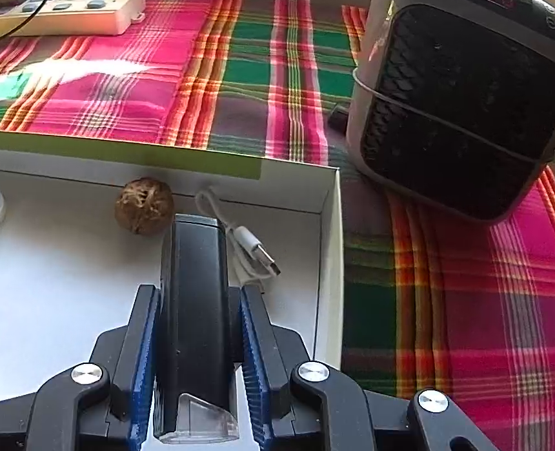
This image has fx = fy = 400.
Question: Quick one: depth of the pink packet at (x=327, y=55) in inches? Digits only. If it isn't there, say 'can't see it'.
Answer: can't see it

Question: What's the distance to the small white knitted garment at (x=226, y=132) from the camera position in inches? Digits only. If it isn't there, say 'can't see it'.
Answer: can't see it

